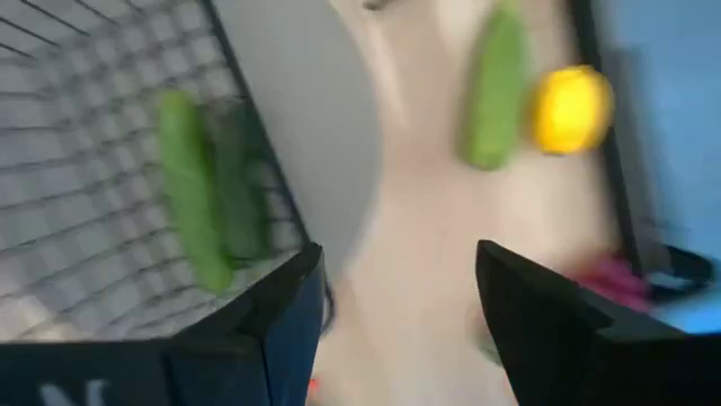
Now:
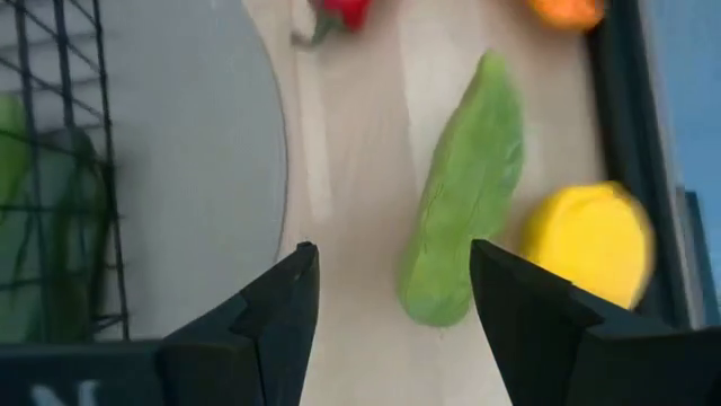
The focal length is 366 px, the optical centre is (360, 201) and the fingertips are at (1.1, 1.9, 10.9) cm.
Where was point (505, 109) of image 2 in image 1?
[515, 31]
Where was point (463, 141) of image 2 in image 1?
[492, 57]
